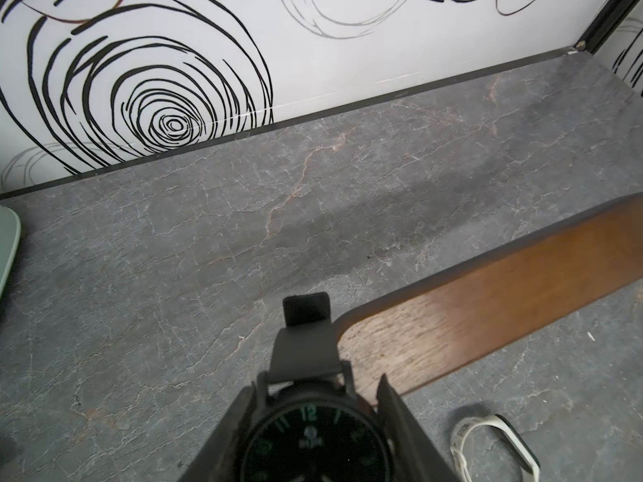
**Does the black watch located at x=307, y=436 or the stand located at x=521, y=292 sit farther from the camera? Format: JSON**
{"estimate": "stand"}

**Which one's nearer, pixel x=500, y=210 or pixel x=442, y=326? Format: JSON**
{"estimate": "pixel x=442, y=326"}

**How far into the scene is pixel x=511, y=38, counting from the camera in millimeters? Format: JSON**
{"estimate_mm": 483}

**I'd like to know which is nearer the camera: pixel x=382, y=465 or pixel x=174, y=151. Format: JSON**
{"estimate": "pixel x=382, y=465"}

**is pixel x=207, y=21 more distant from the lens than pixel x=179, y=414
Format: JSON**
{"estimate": true}

